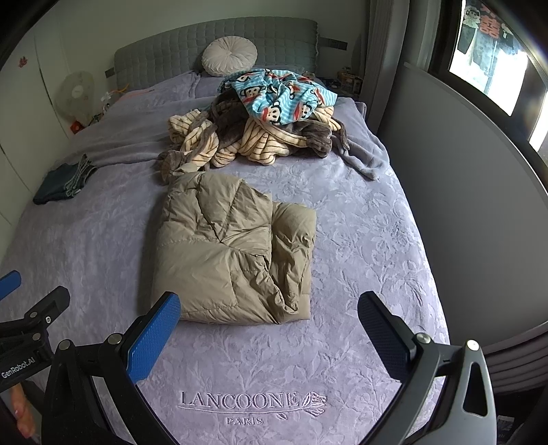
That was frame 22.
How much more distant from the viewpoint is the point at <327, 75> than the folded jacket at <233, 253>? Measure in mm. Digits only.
1041
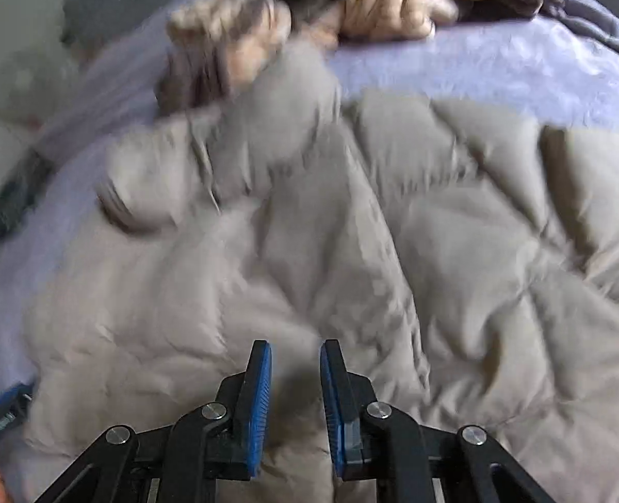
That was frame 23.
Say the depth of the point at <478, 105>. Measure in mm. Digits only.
187
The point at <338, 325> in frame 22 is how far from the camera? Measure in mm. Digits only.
346
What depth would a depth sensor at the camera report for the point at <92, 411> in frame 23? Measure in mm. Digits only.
143
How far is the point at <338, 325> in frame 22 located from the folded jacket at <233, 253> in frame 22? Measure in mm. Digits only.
229
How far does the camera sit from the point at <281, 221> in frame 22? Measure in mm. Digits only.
383
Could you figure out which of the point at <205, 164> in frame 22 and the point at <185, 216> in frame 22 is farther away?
point at <205, 164> in frame 22
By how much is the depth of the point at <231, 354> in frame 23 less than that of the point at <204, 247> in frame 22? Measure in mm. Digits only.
181
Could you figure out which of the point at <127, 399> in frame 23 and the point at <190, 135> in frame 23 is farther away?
point at <190, 135> in frame 23
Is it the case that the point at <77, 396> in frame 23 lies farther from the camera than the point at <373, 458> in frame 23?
Yes
